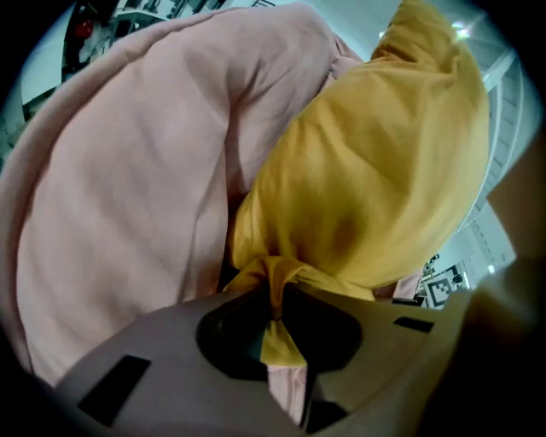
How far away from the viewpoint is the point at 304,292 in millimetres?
80

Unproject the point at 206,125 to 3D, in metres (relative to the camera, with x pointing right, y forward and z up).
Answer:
(-0.040, 0.060, 0.055)

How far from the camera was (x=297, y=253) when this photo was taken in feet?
0.37

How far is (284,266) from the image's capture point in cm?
10.0

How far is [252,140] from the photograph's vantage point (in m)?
0.11

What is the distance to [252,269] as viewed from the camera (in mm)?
106

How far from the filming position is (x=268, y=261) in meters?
0.11

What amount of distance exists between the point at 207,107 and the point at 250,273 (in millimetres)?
122

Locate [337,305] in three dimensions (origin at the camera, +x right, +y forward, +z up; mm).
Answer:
(36, 62, -49)

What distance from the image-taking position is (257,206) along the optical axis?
121mm

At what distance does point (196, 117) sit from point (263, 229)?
0.324 feet

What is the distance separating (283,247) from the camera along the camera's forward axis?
0.11 metres

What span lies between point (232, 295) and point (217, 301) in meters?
0.01

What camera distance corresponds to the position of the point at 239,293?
82 millimetres

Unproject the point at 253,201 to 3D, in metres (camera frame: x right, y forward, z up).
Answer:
(-0.019, 0.122, 0.018)
